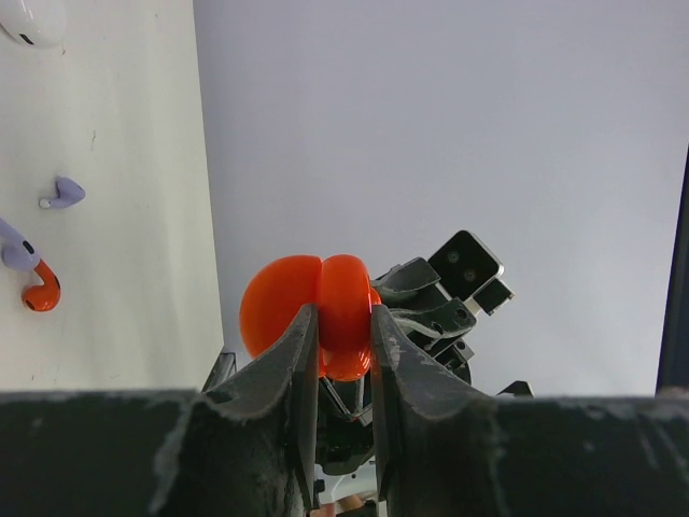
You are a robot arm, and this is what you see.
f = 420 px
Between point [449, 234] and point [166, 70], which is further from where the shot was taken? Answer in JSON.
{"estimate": "point [449, 234]"}
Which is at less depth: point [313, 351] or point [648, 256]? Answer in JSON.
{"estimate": "point [313, 351]"}
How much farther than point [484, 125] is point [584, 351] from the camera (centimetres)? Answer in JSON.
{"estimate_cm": 11.6}
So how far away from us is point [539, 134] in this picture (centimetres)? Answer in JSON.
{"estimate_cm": 77.3}
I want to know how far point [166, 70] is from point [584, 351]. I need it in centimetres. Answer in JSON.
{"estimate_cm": 90.6}
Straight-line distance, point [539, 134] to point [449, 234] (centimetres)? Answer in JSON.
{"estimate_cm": 24.8}
